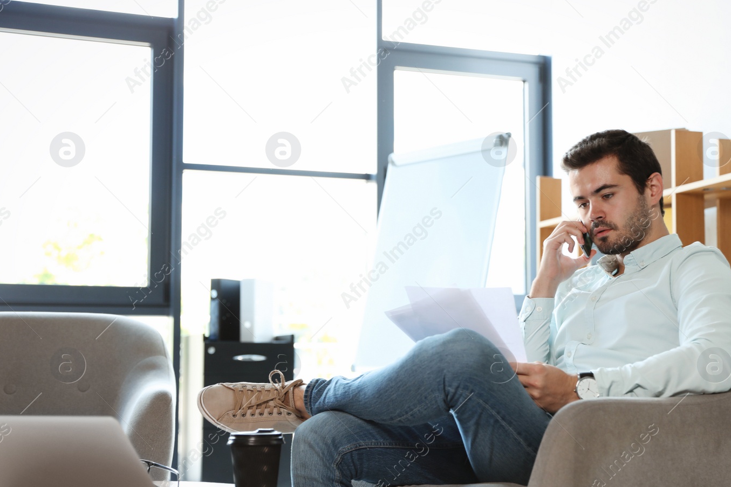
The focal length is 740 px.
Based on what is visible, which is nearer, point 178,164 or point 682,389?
point 682,389

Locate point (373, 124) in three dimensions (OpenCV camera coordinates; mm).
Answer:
(41, -598, 3755)

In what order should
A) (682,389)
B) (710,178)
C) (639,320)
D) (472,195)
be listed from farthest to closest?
1. (472,195)
2. (710,178)
3. (639,320)
4. (682,389)

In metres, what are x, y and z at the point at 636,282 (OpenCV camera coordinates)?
(0.62, 0.09, 1.67)

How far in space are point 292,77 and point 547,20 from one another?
1.34 metres

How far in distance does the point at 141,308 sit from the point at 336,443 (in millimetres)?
2189

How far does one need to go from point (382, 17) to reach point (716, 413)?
295 cm

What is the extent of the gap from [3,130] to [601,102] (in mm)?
2671

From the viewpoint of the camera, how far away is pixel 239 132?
11.7 ft

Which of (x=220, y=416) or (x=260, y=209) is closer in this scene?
(x=220, y=416)

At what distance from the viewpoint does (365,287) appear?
3.56 metres

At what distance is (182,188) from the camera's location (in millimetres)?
3505

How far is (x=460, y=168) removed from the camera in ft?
10.7

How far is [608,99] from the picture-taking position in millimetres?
3351

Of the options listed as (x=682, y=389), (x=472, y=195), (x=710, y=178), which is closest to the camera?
(x=682, y=389)

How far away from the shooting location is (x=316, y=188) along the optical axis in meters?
3.69

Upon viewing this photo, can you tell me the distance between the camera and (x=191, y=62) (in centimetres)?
352

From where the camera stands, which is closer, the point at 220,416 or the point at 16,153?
the point at 220,416

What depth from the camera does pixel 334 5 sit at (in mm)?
3709

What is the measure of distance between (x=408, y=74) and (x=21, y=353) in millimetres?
2397

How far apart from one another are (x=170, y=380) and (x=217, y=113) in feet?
5.77

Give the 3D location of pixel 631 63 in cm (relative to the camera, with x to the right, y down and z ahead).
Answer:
(115, -78, 318)

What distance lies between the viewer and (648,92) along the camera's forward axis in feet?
10.1
